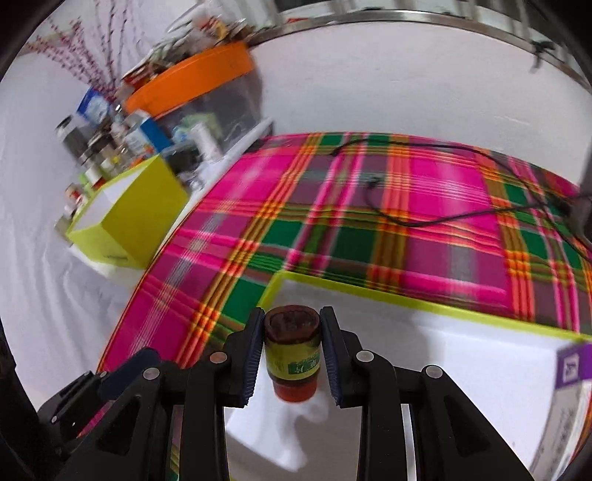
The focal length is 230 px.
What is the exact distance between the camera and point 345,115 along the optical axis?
1.460 feet

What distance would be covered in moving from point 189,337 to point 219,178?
271 millimetres

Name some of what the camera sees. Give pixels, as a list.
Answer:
- brown glass bottle [292, 352]

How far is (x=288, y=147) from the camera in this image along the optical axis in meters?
0.352

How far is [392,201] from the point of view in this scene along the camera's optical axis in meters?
0.214

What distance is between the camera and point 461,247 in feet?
0.529

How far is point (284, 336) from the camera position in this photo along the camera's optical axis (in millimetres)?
102

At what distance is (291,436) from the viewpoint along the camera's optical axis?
0.116m

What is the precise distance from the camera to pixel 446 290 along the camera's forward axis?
146 mm

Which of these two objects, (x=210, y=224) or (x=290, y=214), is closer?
(x=290, y=214)

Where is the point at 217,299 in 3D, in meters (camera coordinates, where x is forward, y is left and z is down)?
(0.203, 0.072, 0.042)

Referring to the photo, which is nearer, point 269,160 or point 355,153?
point 355,153

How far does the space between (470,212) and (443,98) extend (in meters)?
0.336

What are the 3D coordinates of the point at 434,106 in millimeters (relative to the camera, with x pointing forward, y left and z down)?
(337, -294, -311)

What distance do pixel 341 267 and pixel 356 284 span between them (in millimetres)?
21

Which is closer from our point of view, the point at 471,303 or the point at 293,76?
the point at 471,303

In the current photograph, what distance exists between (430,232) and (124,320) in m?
0.358

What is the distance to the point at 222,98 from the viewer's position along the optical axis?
0.364 m
